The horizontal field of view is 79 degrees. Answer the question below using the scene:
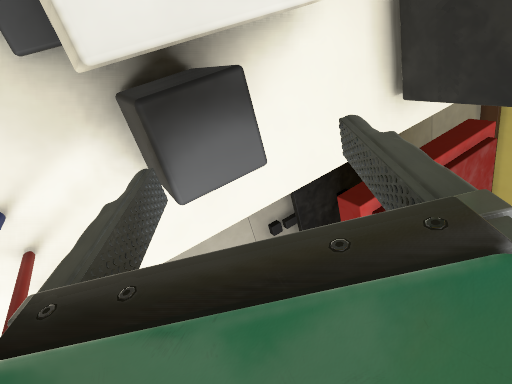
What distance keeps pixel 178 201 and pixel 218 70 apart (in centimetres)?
9.0

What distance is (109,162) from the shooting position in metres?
0.274

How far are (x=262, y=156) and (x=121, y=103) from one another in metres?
0.114

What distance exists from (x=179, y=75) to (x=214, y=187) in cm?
9.9

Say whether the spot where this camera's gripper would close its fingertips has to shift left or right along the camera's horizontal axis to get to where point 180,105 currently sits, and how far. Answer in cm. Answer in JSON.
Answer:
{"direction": "left", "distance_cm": 4.2}

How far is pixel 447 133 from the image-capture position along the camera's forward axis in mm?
1059

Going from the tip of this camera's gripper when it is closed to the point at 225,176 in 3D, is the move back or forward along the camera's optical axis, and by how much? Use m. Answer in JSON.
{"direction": "forward", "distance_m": 0.037}

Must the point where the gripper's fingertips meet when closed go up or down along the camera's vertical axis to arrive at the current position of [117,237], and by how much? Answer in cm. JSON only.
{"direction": "down", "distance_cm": 3.7}

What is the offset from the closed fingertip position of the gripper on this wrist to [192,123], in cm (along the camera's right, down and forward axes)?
(-3.6, -2.6, 1.3)

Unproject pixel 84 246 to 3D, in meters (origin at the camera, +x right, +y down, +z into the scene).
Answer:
(-0.066, 0.021, 0.120)

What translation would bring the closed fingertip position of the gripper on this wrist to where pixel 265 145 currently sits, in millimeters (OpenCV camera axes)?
(15, -34, 163)

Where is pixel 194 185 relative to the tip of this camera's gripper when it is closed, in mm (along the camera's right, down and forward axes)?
(-38, 14, 27)

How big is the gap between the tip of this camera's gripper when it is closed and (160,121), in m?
0.059

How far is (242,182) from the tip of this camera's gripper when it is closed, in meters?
0.163

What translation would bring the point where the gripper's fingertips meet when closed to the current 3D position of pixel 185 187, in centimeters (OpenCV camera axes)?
(-4.3, 1.5, 2.4)

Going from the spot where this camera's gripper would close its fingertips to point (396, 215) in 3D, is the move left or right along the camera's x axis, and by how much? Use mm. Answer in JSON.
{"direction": "right", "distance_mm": 37}

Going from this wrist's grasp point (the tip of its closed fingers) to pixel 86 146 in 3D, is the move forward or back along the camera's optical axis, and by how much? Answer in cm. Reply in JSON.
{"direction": "forward", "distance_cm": 7.6}

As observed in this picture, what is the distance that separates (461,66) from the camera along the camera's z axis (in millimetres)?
333

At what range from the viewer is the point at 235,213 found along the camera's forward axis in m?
0.356

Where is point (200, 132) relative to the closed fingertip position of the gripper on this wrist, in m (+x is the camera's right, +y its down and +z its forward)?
(-0.032, -0.021, 0.018)
